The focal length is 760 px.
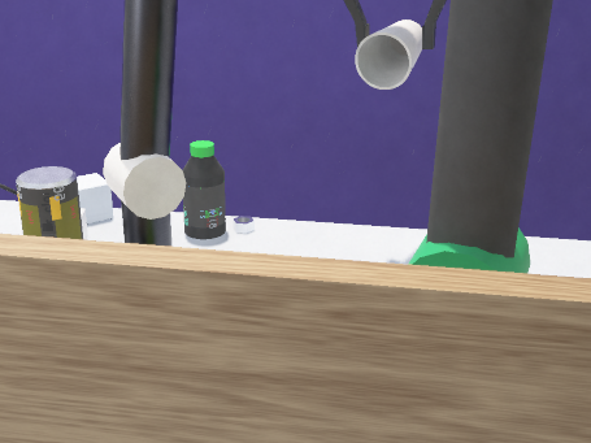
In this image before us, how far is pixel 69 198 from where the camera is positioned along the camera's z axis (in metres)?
0.841

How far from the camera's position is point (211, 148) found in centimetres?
95.6

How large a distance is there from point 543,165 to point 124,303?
44.63 inches

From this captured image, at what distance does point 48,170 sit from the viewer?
2.823 feet

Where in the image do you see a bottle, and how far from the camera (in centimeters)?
(204, 194), 96.0 centimeters

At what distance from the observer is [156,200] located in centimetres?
76.3

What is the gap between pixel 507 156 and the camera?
0.484 m

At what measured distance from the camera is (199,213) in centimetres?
97.1

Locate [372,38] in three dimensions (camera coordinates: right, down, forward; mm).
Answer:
(87, -208, 858)

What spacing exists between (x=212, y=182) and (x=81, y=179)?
0.671 ft

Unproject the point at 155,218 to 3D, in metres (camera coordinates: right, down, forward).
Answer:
(-0.145, -0.003, 0.782)

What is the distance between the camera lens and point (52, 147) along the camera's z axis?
1442mm

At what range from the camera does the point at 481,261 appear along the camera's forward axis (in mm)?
496

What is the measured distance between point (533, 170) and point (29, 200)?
0.867 metres

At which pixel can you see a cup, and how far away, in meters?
(389,55), 0.919 meters
